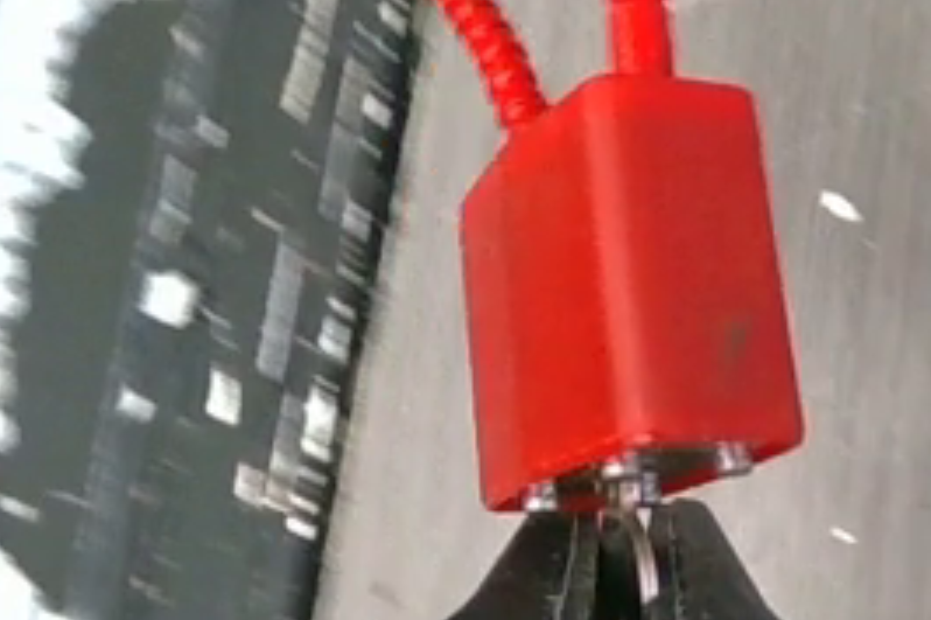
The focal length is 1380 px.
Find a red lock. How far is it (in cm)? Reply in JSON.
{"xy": [617, 239], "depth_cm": 10.6}
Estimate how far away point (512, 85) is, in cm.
13.5
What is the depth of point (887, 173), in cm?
33.4
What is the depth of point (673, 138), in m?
0.110
